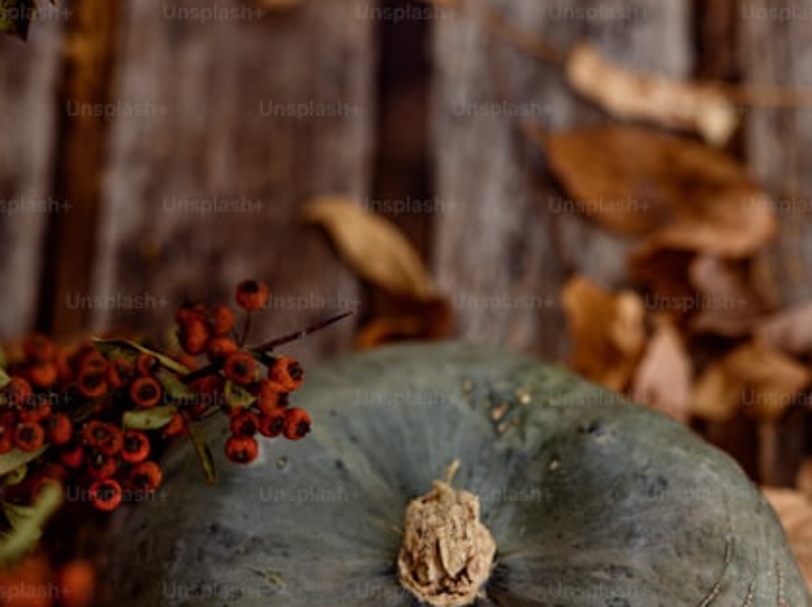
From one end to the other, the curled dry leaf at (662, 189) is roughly 3in.
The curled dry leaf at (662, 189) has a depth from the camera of 31in.
